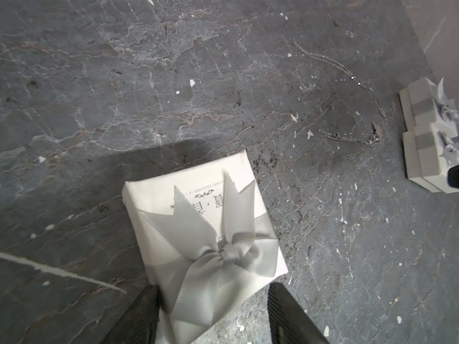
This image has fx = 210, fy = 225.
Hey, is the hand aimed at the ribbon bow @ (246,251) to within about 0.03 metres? yep
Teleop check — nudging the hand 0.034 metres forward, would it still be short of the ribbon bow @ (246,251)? nope
